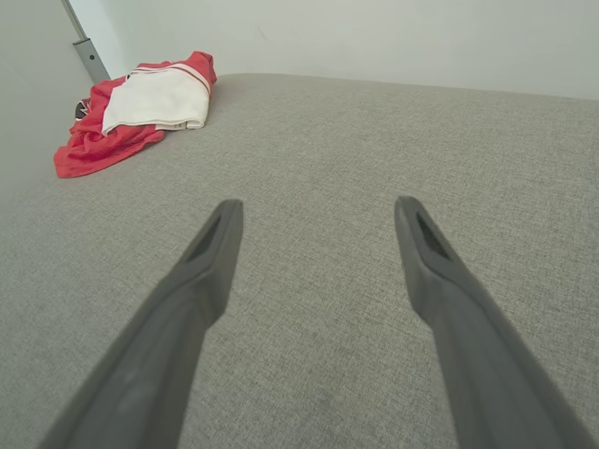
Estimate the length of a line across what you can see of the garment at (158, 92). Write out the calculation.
Real size ~ 11.9 cm
Edges: (110, 95), (212, 89)
Size in the image = sqrt((212 - 110)**2 + (95 - 89)**2) = 102 px
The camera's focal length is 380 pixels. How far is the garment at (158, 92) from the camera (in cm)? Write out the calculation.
Distance = focal length * real size / size in the image = 380 * 11.9 / 102 = 44.3 cm
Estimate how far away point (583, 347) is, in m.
0.158
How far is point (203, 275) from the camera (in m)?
0.082
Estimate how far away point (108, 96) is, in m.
0.453
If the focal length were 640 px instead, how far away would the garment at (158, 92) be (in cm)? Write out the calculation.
Distance = focal length * real size / size in the image = 640 * 11.9 / 102 = 74.7 cm
